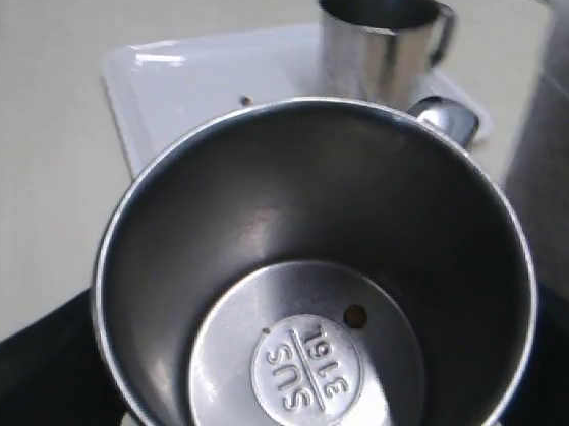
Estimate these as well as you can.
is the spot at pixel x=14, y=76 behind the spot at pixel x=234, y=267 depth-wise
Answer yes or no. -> yes
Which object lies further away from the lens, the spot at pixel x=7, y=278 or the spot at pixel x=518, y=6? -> the spot at pixel x=518, y=6
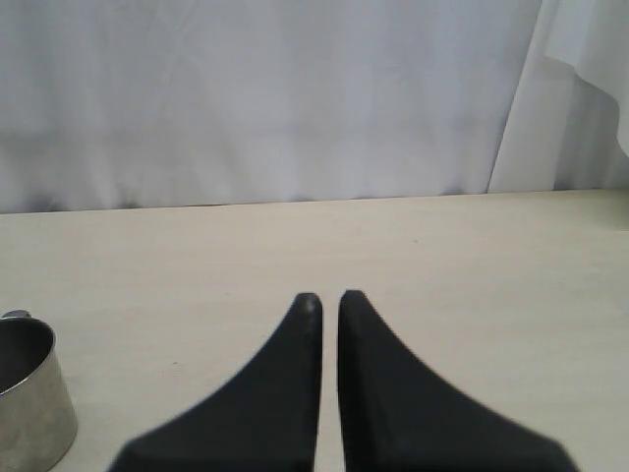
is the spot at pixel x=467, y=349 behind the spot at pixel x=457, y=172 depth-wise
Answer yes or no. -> no
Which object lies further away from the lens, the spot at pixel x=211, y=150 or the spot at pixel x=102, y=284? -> the spot at pixel x=211, y=150
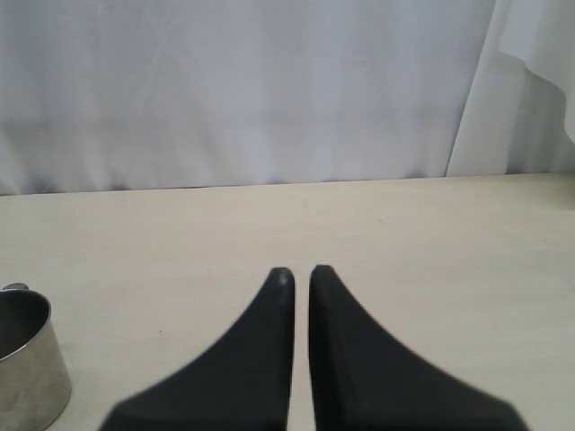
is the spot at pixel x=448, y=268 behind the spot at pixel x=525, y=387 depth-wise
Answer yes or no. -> yes
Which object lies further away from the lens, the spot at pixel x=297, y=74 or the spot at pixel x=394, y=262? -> the spot at pixel x=297, y=74
